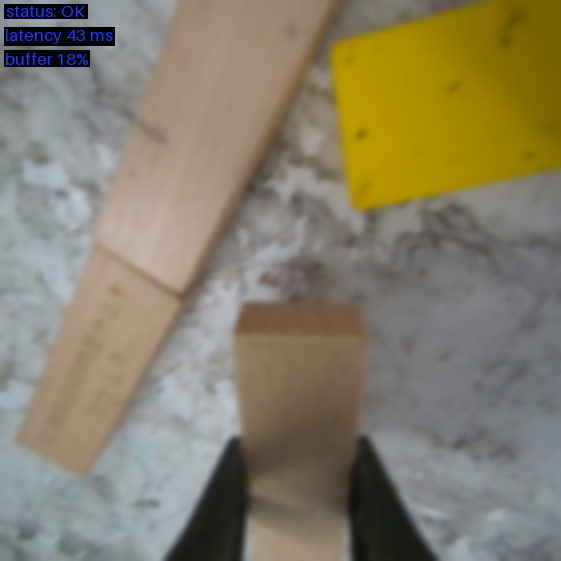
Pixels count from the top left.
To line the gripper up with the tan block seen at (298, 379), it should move 1 mm right and 37 mm up.
